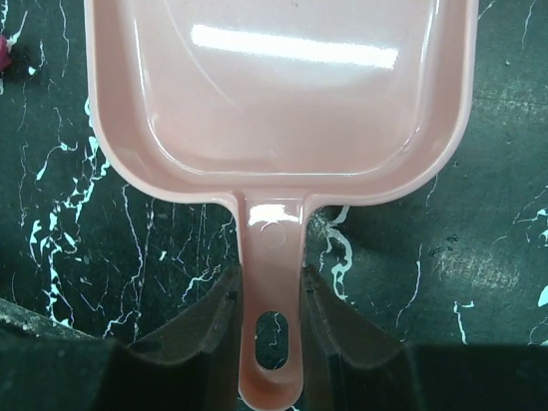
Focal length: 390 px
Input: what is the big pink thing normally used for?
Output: collecting swept-up dirt
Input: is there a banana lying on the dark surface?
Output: no, there isn't
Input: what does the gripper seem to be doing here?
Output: gripping or picking up a dustpan
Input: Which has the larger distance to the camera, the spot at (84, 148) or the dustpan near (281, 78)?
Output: The spot at (84, 148).
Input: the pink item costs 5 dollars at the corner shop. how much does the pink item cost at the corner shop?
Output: 5 dollars
